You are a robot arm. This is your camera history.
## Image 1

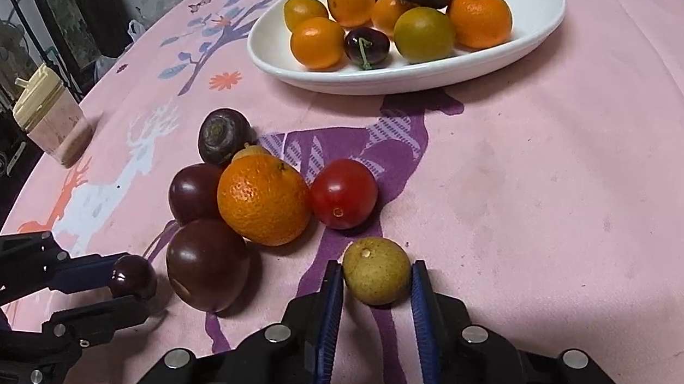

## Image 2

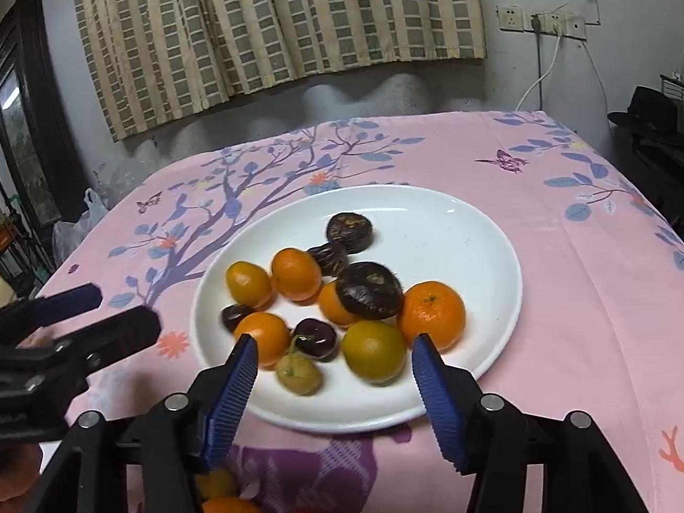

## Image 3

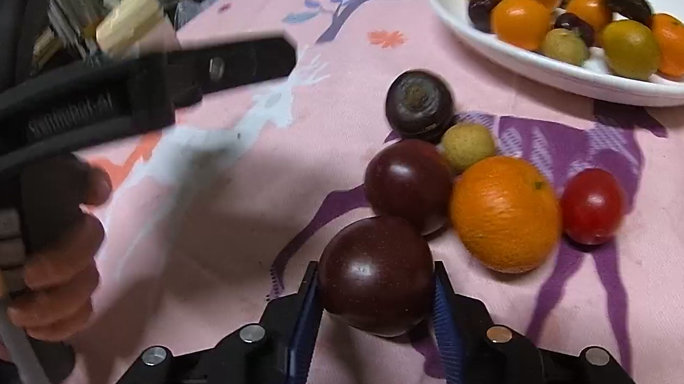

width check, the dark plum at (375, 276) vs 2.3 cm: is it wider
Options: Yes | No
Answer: Yes
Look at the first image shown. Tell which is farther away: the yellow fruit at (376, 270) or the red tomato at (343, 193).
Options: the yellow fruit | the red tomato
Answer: the red tomato
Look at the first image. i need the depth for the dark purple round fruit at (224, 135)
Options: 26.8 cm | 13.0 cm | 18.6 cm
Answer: 18.6 cm
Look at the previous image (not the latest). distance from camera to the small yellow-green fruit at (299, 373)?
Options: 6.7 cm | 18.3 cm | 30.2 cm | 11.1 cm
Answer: 18.3 cm
